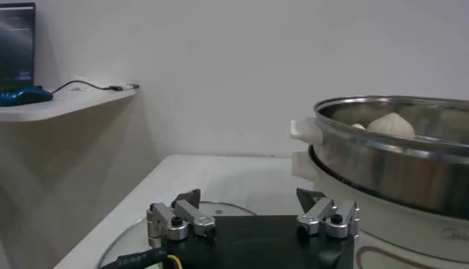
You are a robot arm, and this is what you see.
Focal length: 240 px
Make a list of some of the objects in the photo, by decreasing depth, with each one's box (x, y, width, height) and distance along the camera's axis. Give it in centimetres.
black laptop: [0, 3, 36, 88]; 69.6 cm
white wall shelf: [0, 88, 136, 34]; 52.4 cm
blue computer mouse: [0, 87, 53, 20]; 46.7 cm
white electric steamer pot: [291, 96, 178, 173]; 24.3 cm
stainless steel steamer basket: [313, 96, 156, 123]; 22.8 cm

